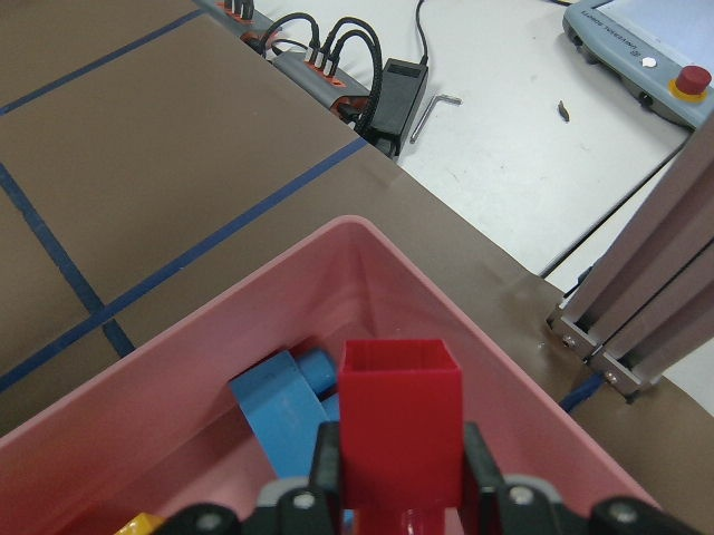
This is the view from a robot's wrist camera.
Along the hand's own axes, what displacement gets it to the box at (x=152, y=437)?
124 millimetres to the left; 47 millimetres down; 114 millimetres forward
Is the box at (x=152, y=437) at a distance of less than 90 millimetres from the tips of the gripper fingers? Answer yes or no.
No
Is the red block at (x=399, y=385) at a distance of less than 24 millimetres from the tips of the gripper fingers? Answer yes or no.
No
